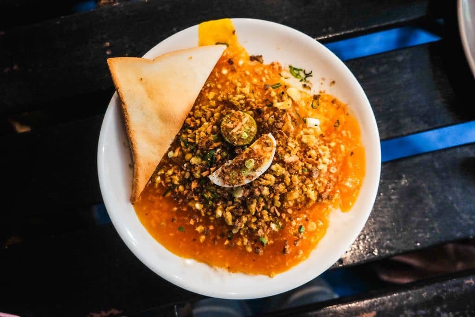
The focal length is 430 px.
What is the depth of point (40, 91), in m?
0.395
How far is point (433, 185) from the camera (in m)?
0.400
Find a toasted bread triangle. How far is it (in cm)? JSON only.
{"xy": [158, 100], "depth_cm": 34.1}
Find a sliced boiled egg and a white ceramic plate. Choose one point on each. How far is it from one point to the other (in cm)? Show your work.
Sliced boiled egg: at (246, 164), depth ≈ 33.0 cm
White ceramic plate: at (340, 222), depth ≈ 34.9 cm
Gap across the image ≈ 9.0 cm
Depth gap = 34.9 - 33.0 = 1.9 cm
Distance = sqrt(gap across the image^2 + depth gap^2) = sqrt(9.0^2 + 1.9^2) = 9.2 cm
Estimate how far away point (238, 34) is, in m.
0.359
